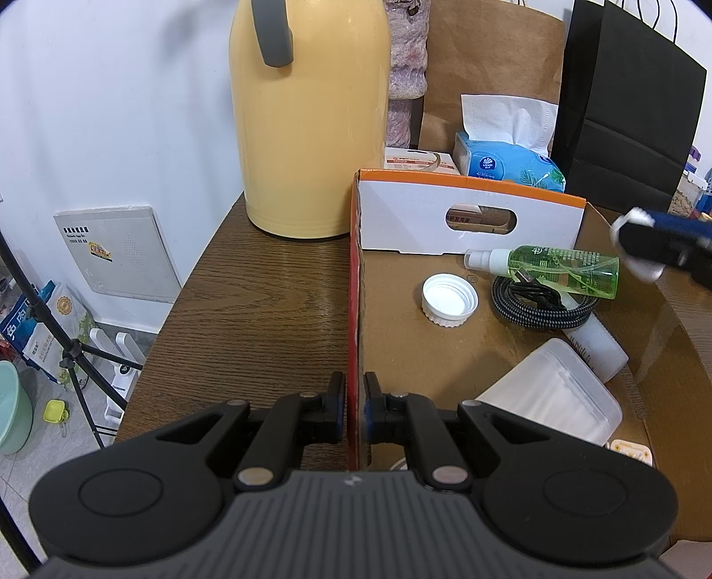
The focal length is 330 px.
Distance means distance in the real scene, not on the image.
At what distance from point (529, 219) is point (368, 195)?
147 mm

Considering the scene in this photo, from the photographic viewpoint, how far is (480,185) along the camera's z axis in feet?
0.812

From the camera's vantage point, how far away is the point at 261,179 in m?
0.263

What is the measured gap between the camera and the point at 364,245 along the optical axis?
0.276m

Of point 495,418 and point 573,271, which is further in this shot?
point 573,271

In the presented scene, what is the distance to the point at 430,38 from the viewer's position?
1.138 feet

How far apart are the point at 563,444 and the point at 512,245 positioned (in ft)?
0.820

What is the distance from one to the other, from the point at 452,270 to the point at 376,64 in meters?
0.180

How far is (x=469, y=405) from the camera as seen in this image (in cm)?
8.9

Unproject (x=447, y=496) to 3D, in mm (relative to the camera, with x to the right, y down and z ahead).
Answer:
(17, 36, 51)

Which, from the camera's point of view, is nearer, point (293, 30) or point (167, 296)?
point (293, 30)

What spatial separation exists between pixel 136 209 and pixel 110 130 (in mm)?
205

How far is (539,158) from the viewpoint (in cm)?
33.7

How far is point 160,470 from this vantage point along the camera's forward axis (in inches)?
2.11

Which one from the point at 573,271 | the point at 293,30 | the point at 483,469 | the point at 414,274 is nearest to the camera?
the point at 483,469

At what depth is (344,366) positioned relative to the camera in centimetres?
20.9

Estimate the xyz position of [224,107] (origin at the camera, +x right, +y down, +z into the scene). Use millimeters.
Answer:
(-229, -335, 482)

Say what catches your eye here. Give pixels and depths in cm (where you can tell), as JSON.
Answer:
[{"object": "cap", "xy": [450, 299], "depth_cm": 23.3}, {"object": "table", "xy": [267, 303], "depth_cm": 24.5}, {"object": "coiled cable", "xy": [541, 305]}, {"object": "cardboard box", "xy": [427, 356], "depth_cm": 21.4}, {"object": "spray bottle", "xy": [556, 263], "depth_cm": 20.7}]
